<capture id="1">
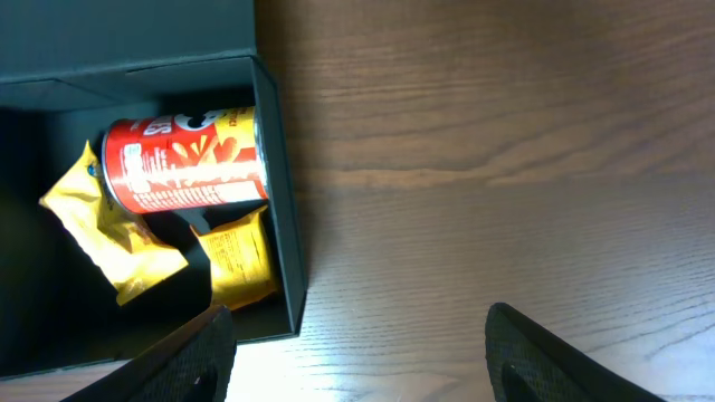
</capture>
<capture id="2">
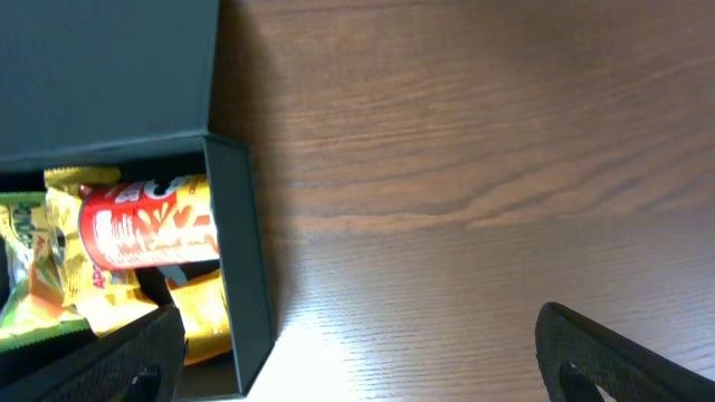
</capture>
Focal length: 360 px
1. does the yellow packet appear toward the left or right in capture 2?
Left
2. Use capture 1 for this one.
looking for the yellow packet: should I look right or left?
Left
